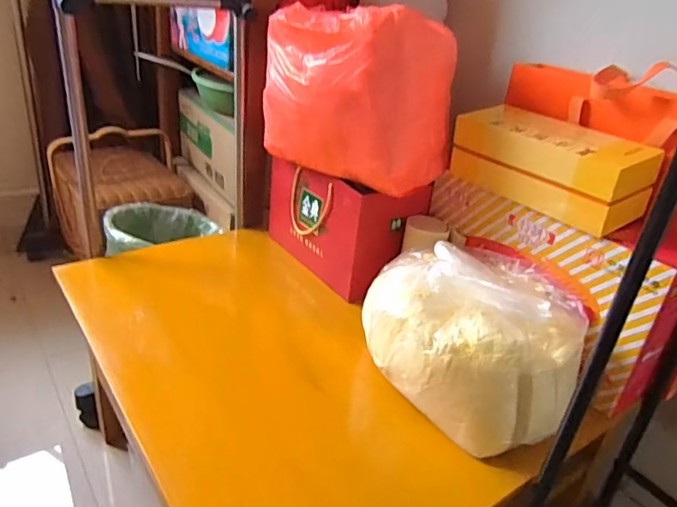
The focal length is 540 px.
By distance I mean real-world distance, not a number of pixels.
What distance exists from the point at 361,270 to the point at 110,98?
40.41 inches

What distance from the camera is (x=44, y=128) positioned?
163.5cm

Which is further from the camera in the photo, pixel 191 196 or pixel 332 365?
pixel 191 196

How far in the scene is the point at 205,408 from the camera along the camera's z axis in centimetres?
70.5

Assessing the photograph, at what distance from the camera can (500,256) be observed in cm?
88.6

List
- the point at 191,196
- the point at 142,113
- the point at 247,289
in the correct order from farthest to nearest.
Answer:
the point at 142,113, the point at 191,196, the point at 247,289

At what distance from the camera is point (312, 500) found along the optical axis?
59.4 centimetres

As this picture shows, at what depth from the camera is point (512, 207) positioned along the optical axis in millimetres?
849

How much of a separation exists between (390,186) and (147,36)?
1.105m

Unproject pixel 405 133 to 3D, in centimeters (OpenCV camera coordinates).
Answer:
(10.4, -18.5, 82.8)

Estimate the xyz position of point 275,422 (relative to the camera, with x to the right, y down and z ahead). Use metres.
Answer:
(-0.081, 0.218, 0.693)

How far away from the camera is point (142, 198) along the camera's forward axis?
1.417m

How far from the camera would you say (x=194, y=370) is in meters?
0.777

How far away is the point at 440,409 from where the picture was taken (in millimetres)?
692

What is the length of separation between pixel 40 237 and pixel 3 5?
0.702 metres

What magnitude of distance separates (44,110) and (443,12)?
1.211 metres

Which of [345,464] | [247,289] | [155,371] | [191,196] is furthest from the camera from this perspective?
[191,196]

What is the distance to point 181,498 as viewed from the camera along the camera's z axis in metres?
0.584

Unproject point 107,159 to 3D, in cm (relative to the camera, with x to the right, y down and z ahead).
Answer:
(-70.0, -28.5, 163.0)

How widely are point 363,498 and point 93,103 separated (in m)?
1.348

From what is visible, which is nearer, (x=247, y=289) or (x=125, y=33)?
(x=247, y=289)

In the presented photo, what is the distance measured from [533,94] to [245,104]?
561 millimetres

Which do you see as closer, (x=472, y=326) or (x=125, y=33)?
(x=472, y=326)
